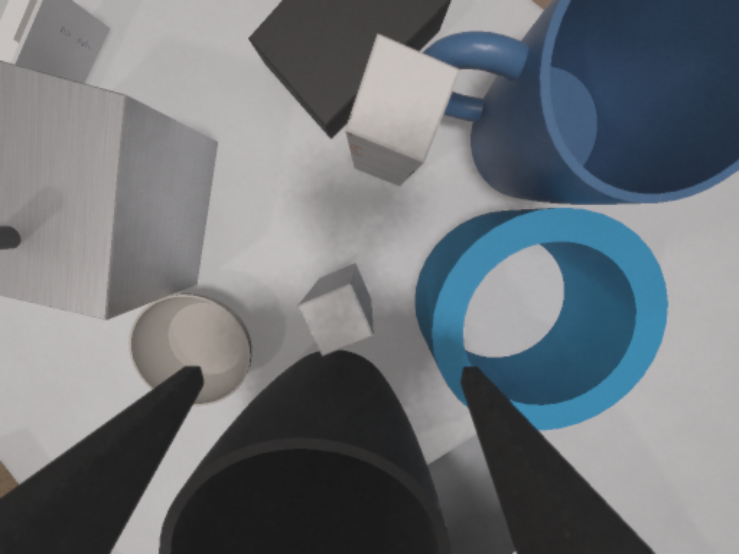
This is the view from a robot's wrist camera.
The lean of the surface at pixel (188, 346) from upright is 90°.
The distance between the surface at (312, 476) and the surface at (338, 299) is 0.13 meters.
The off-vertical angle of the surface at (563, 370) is 0°.
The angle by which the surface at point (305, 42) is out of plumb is 90°.
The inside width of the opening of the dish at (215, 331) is 0.06 meters.
